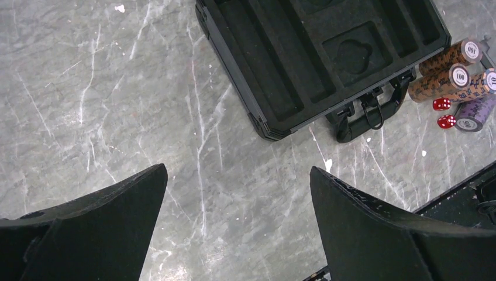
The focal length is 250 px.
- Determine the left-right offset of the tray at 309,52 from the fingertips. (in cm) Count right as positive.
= 8.5
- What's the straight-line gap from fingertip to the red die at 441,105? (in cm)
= 42.7
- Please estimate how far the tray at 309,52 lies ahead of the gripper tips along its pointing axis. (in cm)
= 22.1
